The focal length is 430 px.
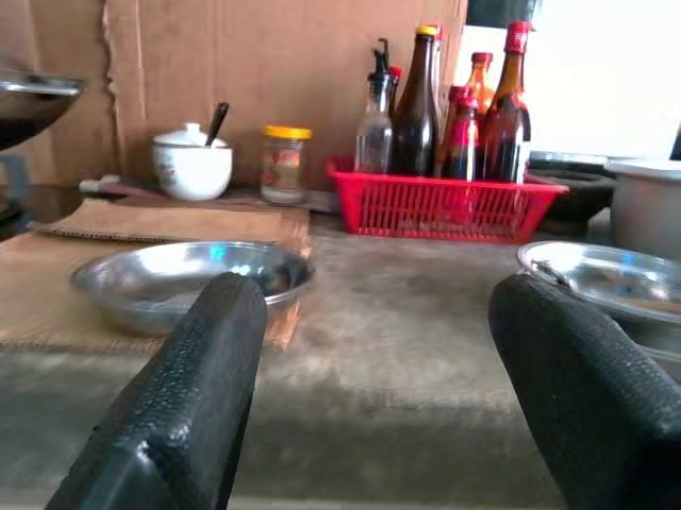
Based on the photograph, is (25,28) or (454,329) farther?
(25,28)

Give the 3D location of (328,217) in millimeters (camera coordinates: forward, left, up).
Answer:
(665, 18, 49)

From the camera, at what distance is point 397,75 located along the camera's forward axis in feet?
2.03

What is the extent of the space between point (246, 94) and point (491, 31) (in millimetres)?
430

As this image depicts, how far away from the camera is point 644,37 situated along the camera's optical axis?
2.488ft

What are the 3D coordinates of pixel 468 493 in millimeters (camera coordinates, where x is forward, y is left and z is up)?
(262, -79, -149)

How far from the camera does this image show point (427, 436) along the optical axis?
248mm

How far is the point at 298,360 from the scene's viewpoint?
0.28m

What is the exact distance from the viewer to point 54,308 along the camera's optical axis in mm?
305

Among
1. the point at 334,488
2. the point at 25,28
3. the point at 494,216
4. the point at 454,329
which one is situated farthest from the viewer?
the point at 25,28

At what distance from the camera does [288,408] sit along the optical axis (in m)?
0.24

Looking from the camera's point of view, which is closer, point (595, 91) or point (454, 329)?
point (454, 329)

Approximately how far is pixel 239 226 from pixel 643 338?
0.41 metres

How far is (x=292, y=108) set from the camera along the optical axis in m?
0.75

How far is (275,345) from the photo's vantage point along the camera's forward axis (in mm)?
282

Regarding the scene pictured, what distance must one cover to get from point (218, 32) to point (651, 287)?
69.4cm

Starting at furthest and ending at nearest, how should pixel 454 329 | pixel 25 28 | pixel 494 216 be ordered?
pixel 25 28, pixel 494 216, pixel 454 329

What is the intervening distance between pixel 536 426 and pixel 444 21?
0.77 metres

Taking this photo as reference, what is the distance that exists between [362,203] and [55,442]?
1.343 ft

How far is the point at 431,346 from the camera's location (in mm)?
308

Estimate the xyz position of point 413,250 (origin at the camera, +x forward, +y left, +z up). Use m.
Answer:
(0.534, -0.091, -0.002)

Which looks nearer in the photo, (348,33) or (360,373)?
(360,373)

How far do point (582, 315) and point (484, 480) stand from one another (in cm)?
22.8
